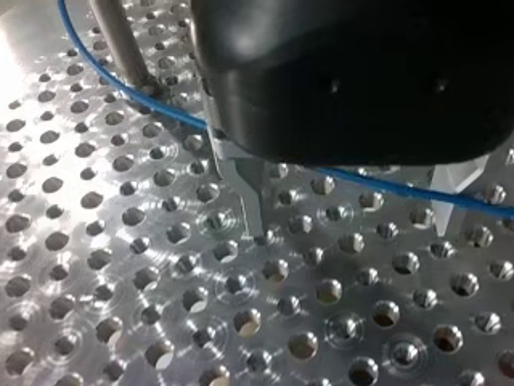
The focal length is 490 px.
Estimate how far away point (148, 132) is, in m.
0.214
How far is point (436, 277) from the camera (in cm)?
16.4
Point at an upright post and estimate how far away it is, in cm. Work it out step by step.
Pixel: (121, 44)
Edge pixels: (111, 51), (135, 40)
Apparent size = sqrt((135 - 111)^2 + (51 - 40)^2) = 26 px
True size ≈ 1.0 cm
Distance from the camera = focal length * true size / apparent size = 490 * 1.0 / 26 = 18.8 cm
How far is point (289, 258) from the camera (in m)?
0.173
